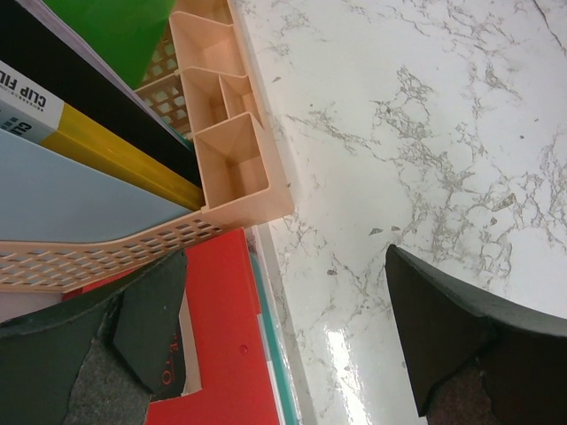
Suppose the robot wants the bare marble at x=420, y=111 dead centre in its view. Should it rotate the camera right or left?
1: left 2: right
Answer:
2
Which of the bare marble at x=420, y=111 or the red plastic folder at x=235, y=396 leaves more empty space between itself and the top of the image?
1: the bare marble 2: the red plastic folder
Answer:
2
If you push the bare marble at x=420, y=111 sideways from its right side, as seen from the camera, does it move away from the gripper or toward the gripper?
1: away from the gripper 2: toward the gripper
Answer:
2
